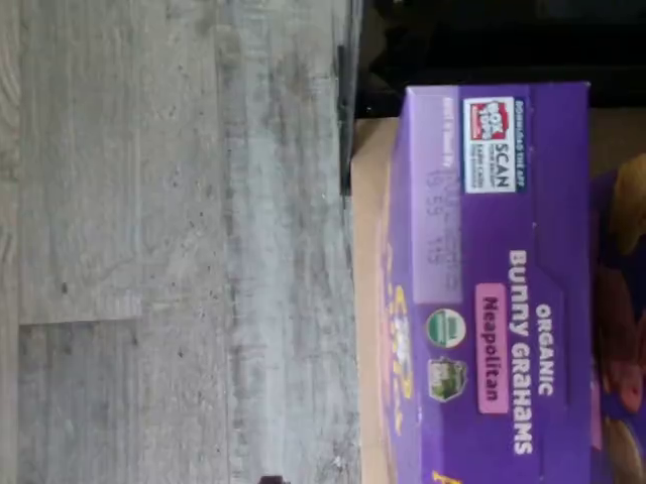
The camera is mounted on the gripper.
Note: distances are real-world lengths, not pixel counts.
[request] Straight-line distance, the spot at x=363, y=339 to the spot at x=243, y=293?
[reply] about 11.1 cm
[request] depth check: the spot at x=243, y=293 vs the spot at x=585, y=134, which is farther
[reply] the spot at x=243, y=293
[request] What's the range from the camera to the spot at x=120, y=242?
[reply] about 43.0 cm
